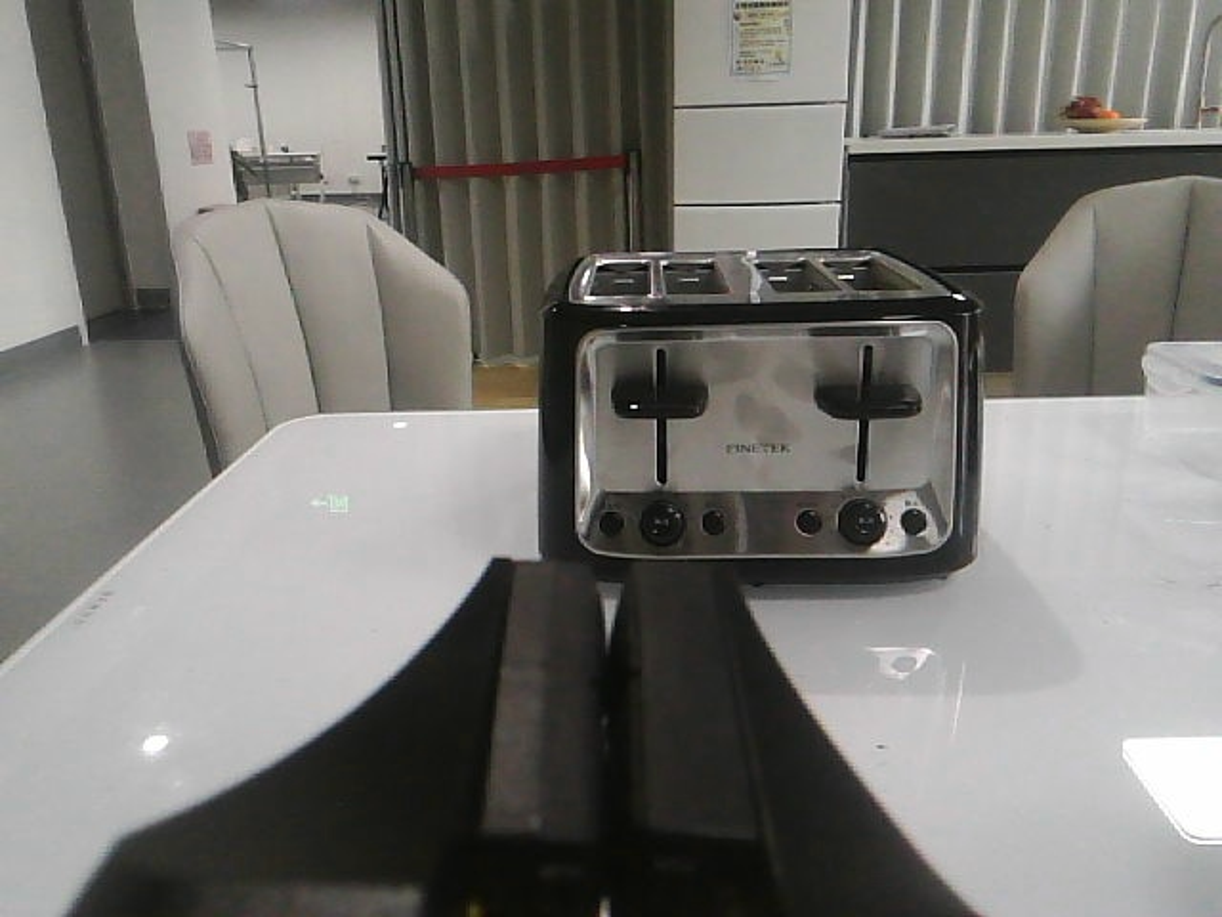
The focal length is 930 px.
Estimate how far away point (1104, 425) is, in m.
0.851
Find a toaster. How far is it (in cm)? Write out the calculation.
Pixel: (766, 411)
Opposite edges: (541, 415), (980, 415)
Size in the image = 980 - 541 = 439 px
Real size ≈ 25.0 cm
Distance = focal length · real size / size in the image = 930 · 25.0 / 439 = 53.0 cm
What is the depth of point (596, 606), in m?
0.107
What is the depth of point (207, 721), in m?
0.458
